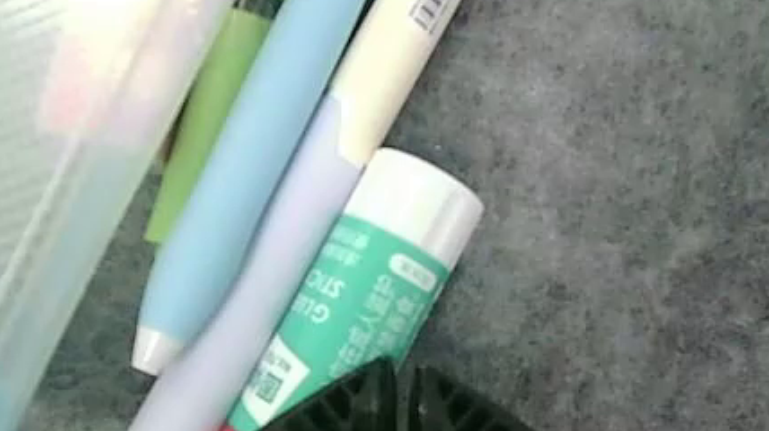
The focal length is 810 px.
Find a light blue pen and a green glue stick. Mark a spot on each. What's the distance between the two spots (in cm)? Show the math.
Light blue pen: at (200, 259), depth ≈ 12.5 cm
Green glue stick: at (396, 243), depth ≈ 12.4 cm
Difference in the image plane ≈ 3.0 cm
Depth difference = 12.5 - 12.4 = 0.1 cm
Distance = √(difference in the image plane² + depth difference²) = √(3.0² + 0.1²) = 3.0 cm
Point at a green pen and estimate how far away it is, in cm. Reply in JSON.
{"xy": [229, 61], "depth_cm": 12.9}
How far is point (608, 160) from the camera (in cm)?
14.5
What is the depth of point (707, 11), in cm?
15.0
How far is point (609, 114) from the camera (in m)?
0.146
